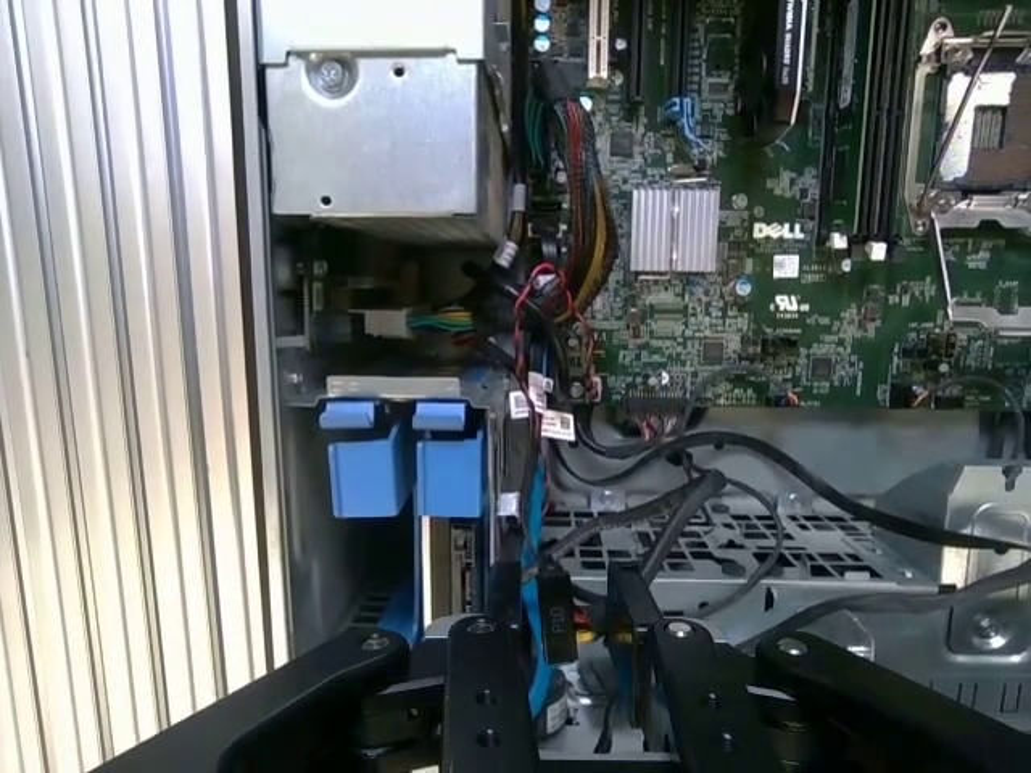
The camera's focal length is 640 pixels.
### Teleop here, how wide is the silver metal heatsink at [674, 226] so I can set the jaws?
Roughly 4.3 centimeters.

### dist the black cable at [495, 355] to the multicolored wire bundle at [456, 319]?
Roughly 2.6 centimeters.

